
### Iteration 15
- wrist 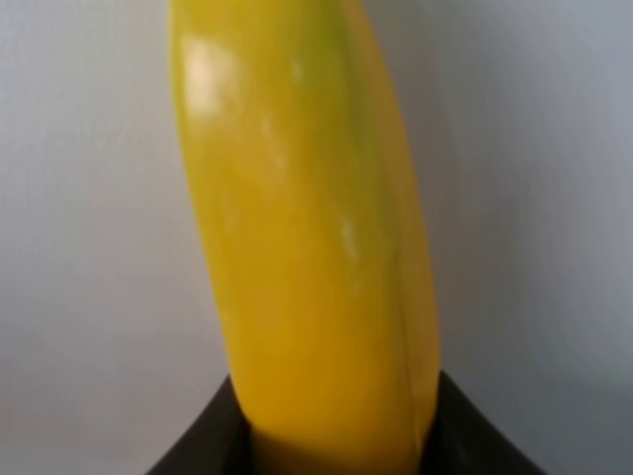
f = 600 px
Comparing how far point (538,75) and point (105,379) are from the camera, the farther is point (105,379).

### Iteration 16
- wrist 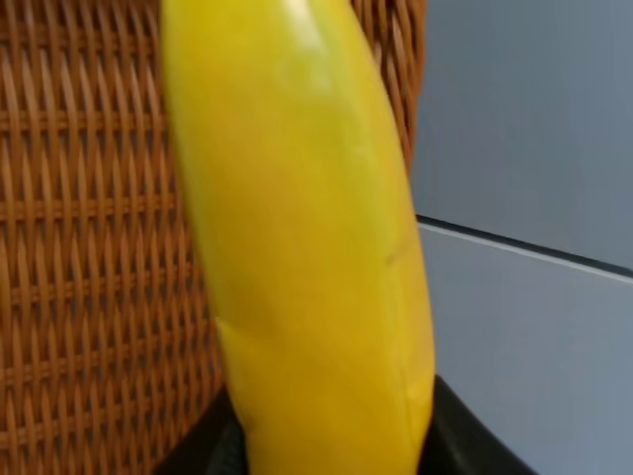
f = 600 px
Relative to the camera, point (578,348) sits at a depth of four hundred thirteen millimetres.
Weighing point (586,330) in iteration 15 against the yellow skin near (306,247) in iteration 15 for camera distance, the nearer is the yellow skin near (306,247) in iteration 15.
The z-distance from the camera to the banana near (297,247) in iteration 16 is seventy-six millimetres.
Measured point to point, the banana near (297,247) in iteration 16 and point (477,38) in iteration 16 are three hundred eighty-one millimetres apart.
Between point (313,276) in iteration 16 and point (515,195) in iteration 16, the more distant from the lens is point (515,195) in iteration 16.
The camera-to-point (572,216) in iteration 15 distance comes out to one hundred thirty millimetres.
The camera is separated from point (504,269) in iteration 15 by one hundred thirty-four millimetres.
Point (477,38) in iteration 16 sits four hundred thirteen millimetres from the camera.
